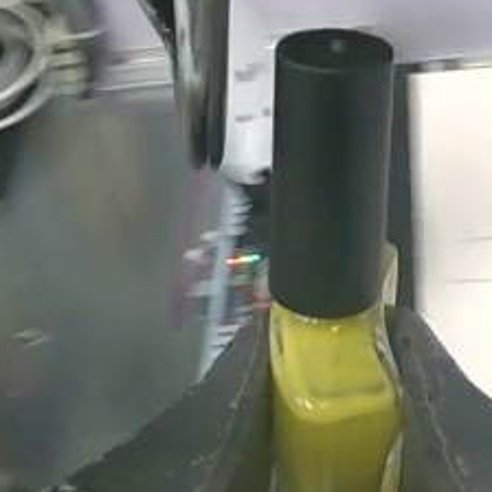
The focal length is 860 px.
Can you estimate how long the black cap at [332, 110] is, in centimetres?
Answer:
Approximately 3.6 cm
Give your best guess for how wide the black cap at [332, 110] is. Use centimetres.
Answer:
Approximately 1.4 cm
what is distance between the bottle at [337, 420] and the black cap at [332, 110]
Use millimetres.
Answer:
Approximately 39 mm
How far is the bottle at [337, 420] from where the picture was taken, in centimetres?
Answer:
Approximately 10.8 cm
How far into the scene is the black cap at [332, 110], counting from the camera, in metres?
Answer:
Approximately 0.100 m
